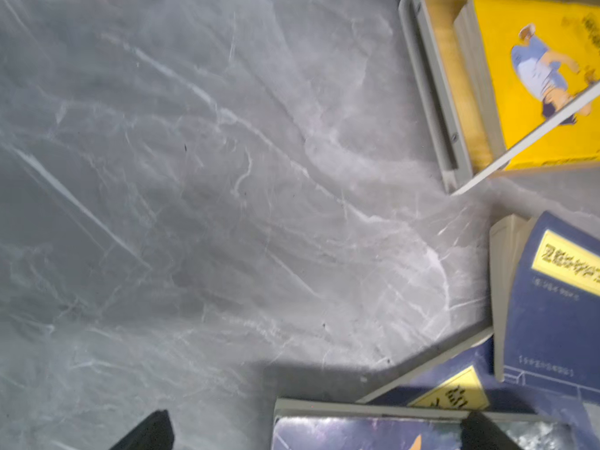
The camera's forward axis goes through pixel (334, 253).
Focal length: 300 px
Please determine the vector pointing from the gripper's fingertips to the yellow label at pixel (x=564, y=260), with components in inches along the camera axes (x right, y down, z forward).
(8.2, -2.0, 6.2)
